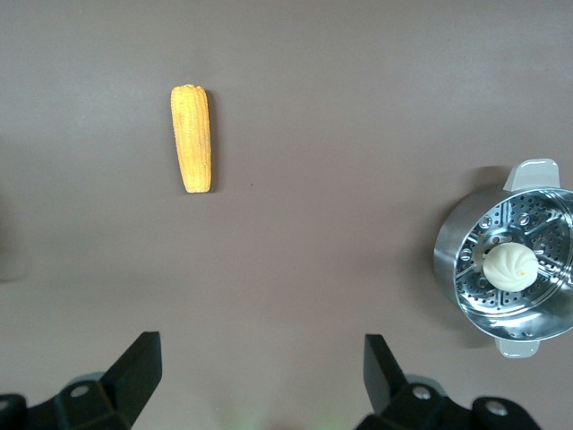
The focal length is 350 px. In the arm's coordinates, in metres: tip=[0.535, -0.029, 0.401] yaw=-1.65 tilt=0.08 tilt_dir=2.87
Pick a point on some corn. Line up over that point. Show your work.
Corn: pixel (190, 111)
Spot straight below the gripper: (283, 204)
Offset right in the image: about -0.127 m
Offset up in the image: about 0.141 m
Image right, in the arm's axes = (cos(yaw), sin(yaw)) = (cos(-1.65), sin(-1.65)) = (-0.079, -0.997)
Image up, in the arm's axes = (-sin(yaw), cos(yaw)) = (0.997, -0.079)
Move = offset right * image right + offset up * image up = -0.127 * (-0.079, -0.997) + 0.141 * (0.997, -0.079) = (0.151, 0.115) m
New position = tip + move = (0.535, -0.029) + (0.151, 0.115) = (0.686, 0.086) m
Distance to move = sqrt(0.151^2 + 0.115^2) = 0.190 m
Lined up before the move (within 0.02 m)? 0.190 >= 0.02, so no
